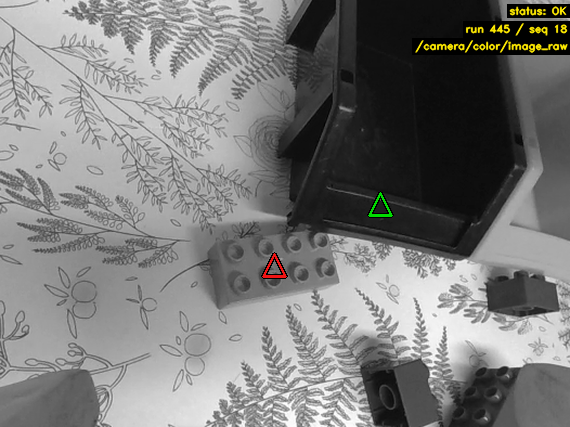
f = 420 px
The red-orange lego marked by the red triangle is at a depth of 21.5 centimetres.
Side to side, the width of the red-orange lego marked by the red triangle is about 3.1 centimetres.
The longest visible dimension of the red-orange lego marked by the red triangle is 6.6 centimetres.
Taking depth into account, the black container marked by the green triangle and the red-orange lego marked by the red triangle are 6.6 centimetres apart.
